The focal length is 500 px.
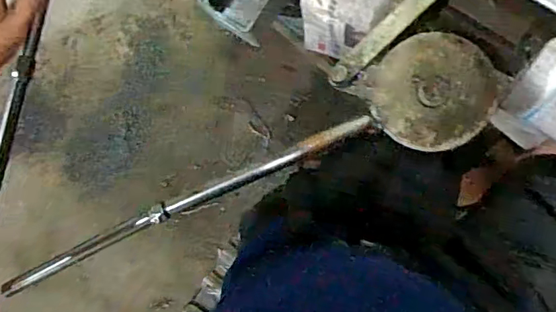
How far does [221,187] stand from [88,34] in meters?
1.08

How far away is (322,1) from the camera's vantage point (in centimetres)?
67.7

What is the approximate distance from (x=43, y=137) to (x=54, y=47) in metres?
0.26

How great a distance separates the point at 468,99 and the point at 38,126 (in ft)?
3.60

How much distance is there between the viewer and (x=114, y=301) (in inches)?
52.46

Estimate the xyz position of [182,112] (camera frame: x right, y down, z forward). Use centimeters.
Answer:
(-26.2, -12.0, 137.5)

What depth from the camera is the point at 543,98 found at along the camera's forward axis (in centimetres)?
59.3

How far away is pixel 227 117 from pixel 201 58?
0.578 feet

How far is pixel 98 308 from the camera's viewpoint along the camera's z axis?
1310 mm

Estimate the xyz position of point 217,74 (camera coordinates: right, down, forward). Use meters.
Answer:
(-0.167, -0.223, 1.376)

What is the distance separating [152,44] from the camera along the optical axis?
1369 mm

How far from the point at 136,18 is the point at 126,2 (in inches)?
2.56

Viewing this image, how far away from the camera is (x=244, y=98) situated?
1.40 meters

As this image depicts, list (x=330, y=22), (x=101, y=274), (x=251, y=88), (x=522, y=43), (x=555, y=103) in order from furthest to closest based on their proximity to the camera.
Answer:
(x=251, y=88)
(x=101, y=274)
(x=330, y=22)
(x=555, y=103)
(x=522, y=43)

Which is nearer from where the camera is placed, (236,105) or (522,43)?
(522,43)

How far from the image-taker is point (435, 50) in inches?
17.53

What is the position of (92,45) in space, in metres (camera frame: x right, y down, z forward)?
(-0.524, -0.311, 1.400)

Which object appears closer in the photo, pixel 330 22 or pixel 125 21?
pixel 330 22

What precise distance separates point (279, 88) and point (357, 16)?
2.447 feet

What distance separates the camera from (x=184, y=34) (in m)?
1.42

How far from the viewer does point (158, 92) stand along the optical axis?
1.34 m

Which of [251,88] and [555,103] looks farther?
[251,88]

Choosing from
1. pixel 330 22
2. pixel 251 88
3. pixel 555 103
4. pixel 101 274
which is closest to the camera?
pixel 555 103
